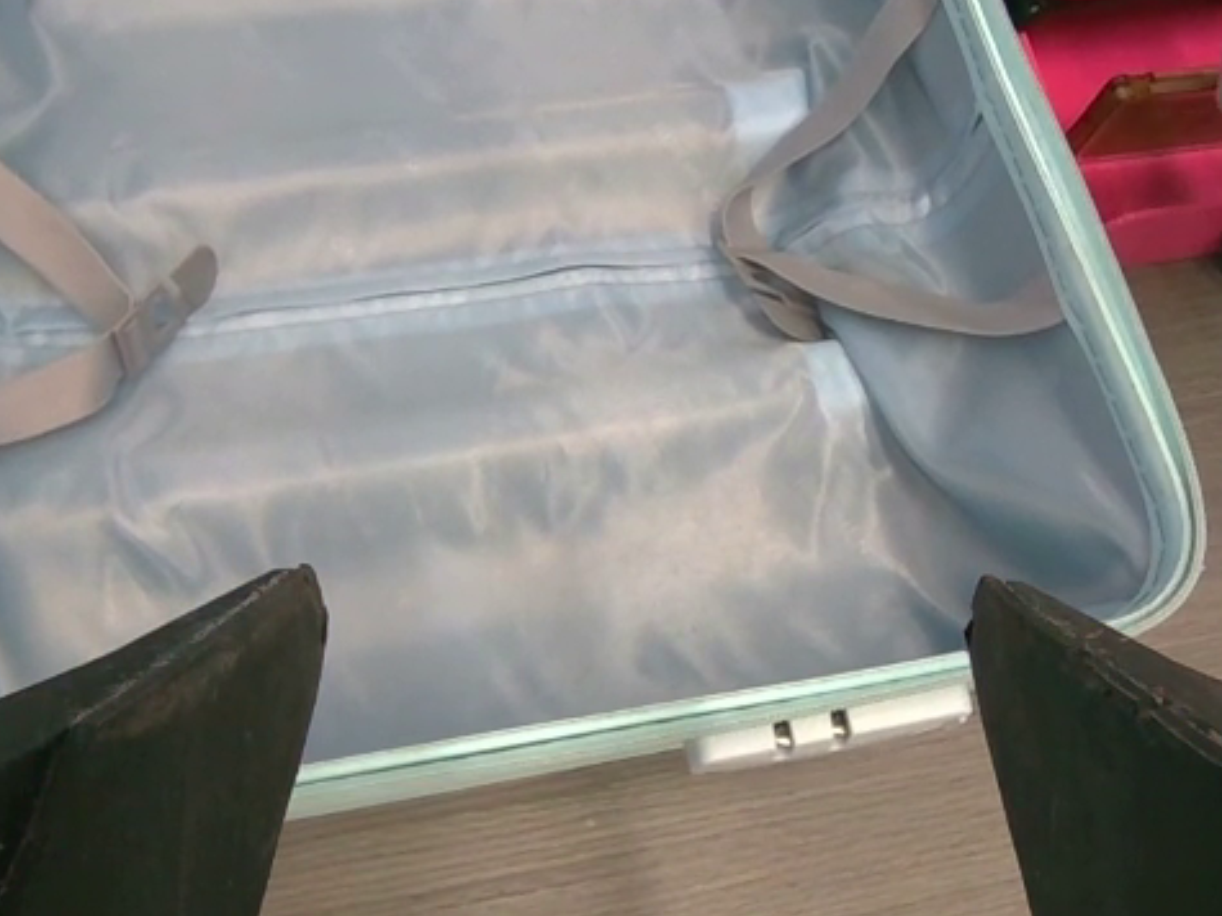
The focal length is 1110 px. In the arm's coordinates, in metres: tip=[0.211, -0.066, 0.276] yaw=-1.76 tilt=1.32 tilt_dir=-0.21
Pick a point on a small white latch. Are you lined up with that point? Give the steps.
Small white latch: at (878, 721)
Spot straight below the gripper: (587, 840)
Offset right in the image ≈ 0.080 m
Offset up in the image ≈ 0.020 m
Image right, in the arm's axes = (cos(yaw), sin(yaw)) = (cos(-1.76), sin(-1.76)) = (-0.188, -0.982)
Image up, in the arm's axes = (-sin(yaw), cos(yaw)) = (0.982, -0.188)
Move = offset right · image right + offset up · image up = 0.080 · (-0.188, -0.982) + 0.020 · (0.982, -0.188) = (0.005, -0.082) m
New position = tip + move = (0.211, -0.066) + (0.005, -0.082) = (0.216, -0.148) m
Length of the move = √(0.005² + (-0.082)²) = 0.082 m
Lined up (within 0.02 m)? 0.082 ≥ 0.02, so no
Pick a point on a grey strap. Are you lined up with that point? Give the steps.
Grey strap: at (796, 284)
Spot straight below the gripper: (587, 840)
Offset right in the image ≈ 0.078 m
Offset up in the image ≈ 0.208 m
Image right, in the arm's axes = (cos(yaw), sin(yaw)) = (cos(-1.76), sin(-1.76)) = (-0.188, -0.982)
Image up, in the arm's axes = (-sin(yaw), cos(yaw)) = (0.982, -0.188)
Move = offset right · image right + offset up · image up = 0.078 · (-0.188, -0.982) + 0.208 · (0.982, -0.188) = (0.190, -0.116) m
New position = tip + move = (0.211, -0.066) + (0.190, -0.116) = (0.401, -0.182) m
Length of the move = √(0.190² + (-0.116)²) = 0.223 m
Lined up (within 0.02 m)? 0.223 ≥ 0.02, so no
